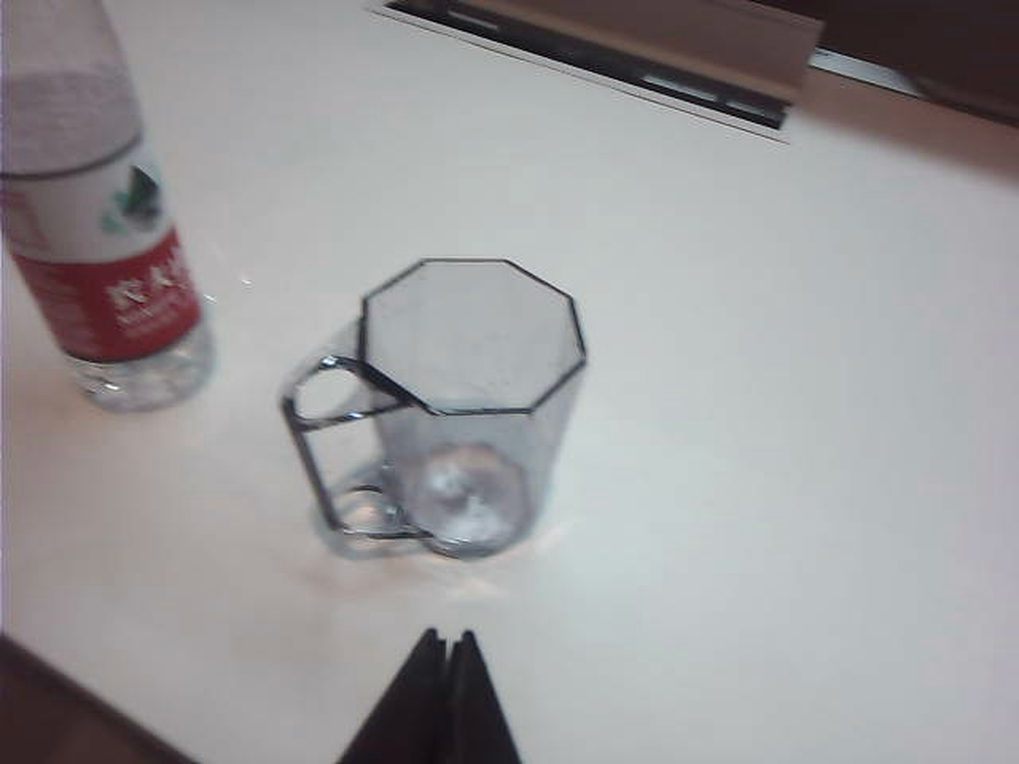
Prompt: Moving the bottle located at (89, 234) horizontally to reach the mug located at (465, 354): right or left?
A) left
B) right
Response: B)

Prompt: To put the bottle located at (89, 234) at the mug located at (465, 354), which way in the frame must it move? Select up or down.
A) down
B) up
Response: A)

Prompt: Would the mug located at (465, 354) be too wide to fit between fingers spread 23 centimeters apart?
A) Yes
B) No
Response: B)

